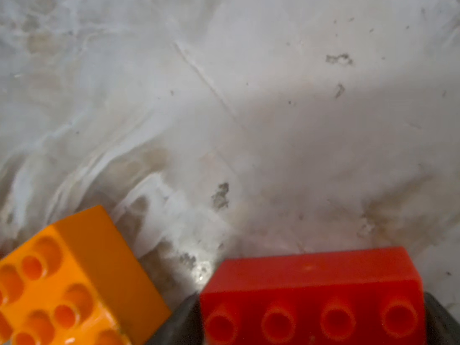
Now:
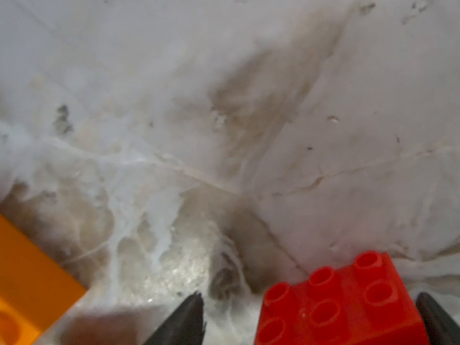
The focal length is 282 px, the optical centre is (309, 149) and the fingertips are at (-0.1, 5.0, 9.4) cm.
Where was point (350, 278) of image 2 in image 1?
out of view
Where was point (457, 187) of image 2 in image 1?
out of view
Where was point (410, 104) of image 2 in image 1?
out of view
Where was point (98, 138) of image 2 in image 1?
[248, 218]
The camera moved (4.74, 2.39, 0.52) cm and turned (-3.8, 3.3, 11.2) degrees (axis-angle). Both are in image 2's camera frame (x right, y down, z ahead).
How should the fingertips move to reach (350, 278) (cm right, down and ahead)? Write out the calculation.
Same point in image 1: out of view, so can't triangulate
Depth: about 9.3 cm
Right of the camera: about 1.4 cm
Down from the camera: about 4.0 cm
From the fingertips = (right, down, depth) - fingertips = (1.4, 4.0, 9.3) - (-0.1, 5.0, 9.4) = (1.5, -1.0, -0.1) cm
Is that point where the fingertips would close? maybe
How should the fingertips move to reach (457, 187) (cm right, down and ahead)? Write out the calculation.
Same point in image 1: out of view, so can't triangulate
Depth: about 9.8 cm
Right of the camera = (x - centre x) * depth / focal length = (457 - 309) * 9.8 / 282 = 5.1 cm
Down from the camera = (y - centre y) * depth / focal length = (187 - 149) * 9.8 / 282 = 1.3 cm
From the fingertips = (right, down, depth) - fingertips = (5.1, 1.3, 9.8) - (-0.1, 5.0, 9.4) = (5.2, -3.7, 0.4) cm
Is that point where the fingertips would close? no
